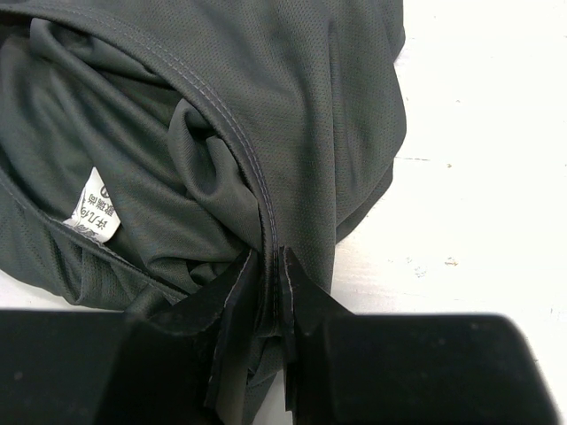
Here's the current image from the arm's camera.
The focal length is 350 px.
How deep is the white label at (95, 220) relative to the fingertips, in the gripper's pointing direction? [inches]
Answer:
0.5 inches from the fingertips.
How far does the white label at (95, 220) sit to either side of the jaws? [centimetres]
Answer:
Estimate: 7.7 centimetres to the left.
